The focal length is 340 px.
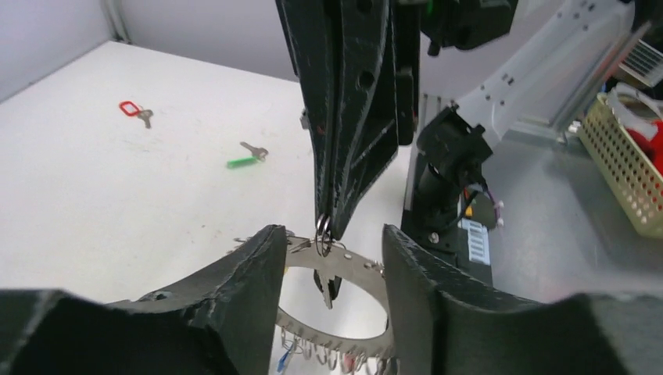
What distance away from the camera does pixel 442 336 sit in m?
0.064

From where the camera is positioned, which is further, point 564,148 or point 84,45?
point 84,45

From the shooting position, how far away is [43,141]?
1.723ft

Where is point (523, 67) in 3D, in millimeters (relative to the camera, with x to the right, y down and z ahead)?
(219, -144, 392)

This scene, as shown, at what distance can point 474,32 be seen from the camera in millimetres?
254

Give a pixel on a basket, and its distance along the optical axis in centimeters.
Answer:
[623, 167], 56.0 centimeters

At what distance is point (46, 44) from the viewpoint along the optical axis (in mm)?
643

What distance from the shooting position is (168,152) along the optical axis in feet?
1.765

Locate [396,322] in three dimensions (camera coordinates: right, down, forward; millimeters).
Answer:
(20, 44, 113)

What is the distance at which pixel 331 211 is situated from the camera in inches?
6.85

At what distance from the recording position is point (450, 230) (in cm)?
48.6

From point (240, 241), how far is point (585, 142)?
2.194 ft

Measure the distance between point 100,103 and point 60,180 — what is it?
0.625ft

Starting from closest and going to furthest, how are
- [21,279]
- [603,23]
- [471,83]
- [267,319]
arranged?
[267,319], [603,23], [21,279], [471,83]

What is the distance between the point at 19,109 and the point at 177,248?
424 millimetres

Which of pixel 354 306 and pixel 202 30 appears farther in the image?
pixel 202 30

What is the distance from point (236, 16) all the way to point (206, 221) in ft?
1.608

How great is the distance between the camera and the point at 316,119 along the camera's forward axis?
0.176 meters
